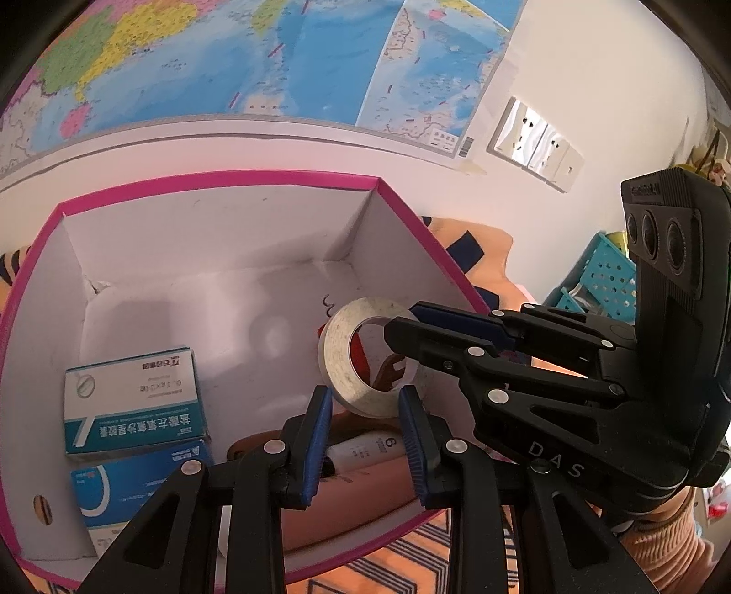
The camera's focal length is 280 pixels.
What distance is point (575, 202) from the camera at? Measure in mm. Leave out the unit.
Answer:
428
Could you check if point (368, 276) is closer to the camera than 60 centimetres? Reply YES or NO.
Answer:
YES
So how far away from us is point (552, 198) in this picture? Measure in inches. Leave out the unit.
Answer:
15.6
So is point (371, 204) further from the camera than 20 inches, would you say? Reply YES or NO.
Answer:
NO
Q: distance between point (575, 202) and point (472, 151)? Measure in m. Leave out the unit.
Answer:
0.341
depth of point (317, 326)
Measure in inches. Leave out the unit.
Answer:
9.6
